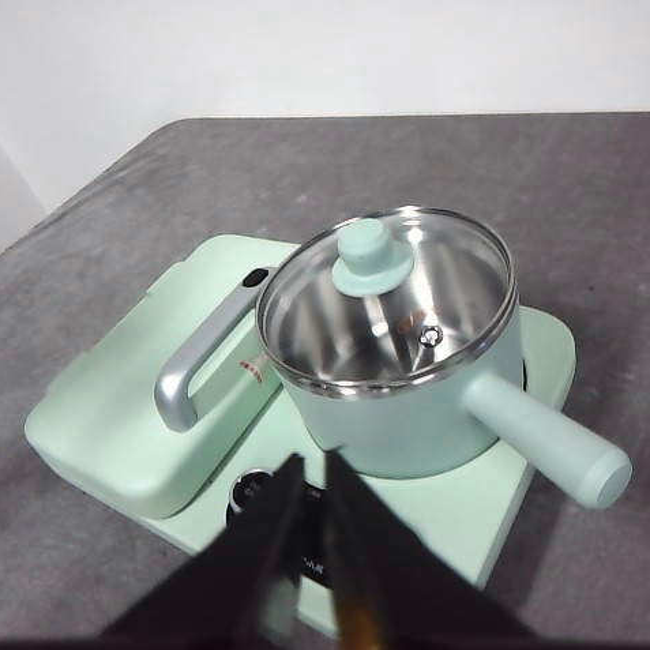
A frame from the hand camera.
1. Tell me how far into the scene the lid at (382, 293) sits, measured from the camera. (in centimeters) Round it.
It's about 35 centimeters away.
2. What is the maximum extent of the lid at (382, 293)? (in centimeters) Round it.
I make the lid at (382, 293) about 15 centimeters.
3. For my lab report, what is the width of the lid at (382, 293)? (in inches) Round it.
Best guess: 4 inches.
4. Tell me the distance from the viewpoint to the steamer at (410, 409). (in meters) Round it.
It's about 0.33 meters away.
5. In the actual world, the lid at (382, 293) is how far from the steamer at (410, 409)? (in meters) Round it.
That's roughly 0.07 meters.
